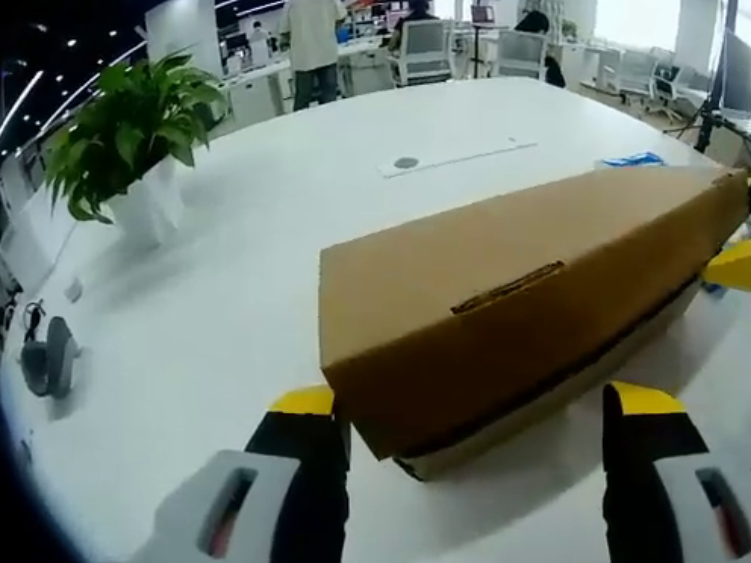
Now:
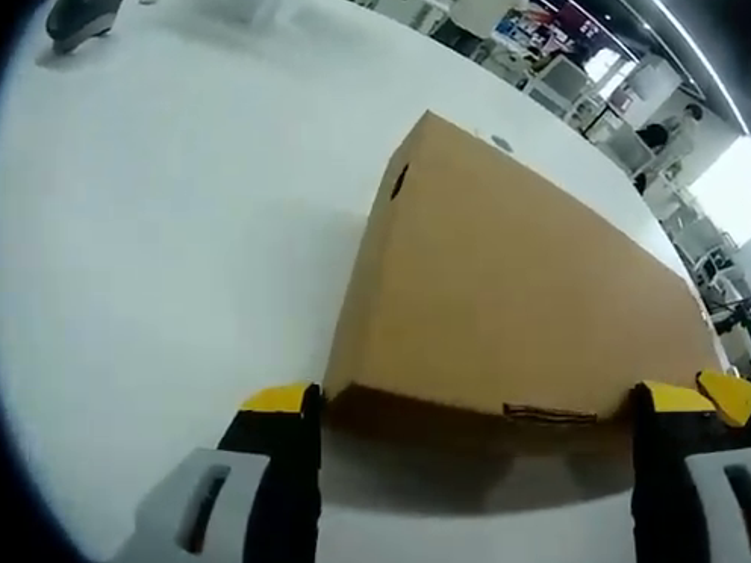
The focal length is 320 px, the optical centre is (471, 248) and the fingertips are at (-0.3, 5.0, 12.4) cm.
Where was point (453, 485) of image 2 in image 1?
[527, 467]
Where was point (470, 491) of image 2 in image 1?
[542, 462]
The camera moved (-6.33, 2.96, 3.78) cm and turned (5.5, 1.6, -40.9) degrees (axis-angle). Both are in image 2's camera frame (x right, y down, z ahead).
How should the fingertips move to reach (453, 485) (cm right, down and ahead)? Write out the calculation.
In image 1: (527, 467)
Lens distortion: too large to triangulate
Estimated depth ≈ 13.3 cm
Right of the camera ≈ -0.9 cm
Down from the camera ≈ 12.3 cm
Offset = (right, down, depth) - fingertips = (-0.9, 12.3, 13.3) - (-0.3, 5.0, 12.4) = (-0.6, 7.3, 0.9) cm
Between the fingers? no
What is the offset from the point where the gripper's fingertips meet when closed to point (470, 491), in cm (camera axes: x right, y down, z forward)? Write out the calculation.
In image 1: (542, 462)
Lens distortion: too large to triangulate
Estimated depth ≈ 13.4 cm
Right of the camera ≈ -0.1 cm
Down from the camera ≈ 12.8 cm
Offset = (right, down, depth) - fingertips = (-0.1, 12.8, 13.4) - (-0.3, 5.0, 12.4) = (0.2, 7.8, 1.0) cm
Between the fingers? no
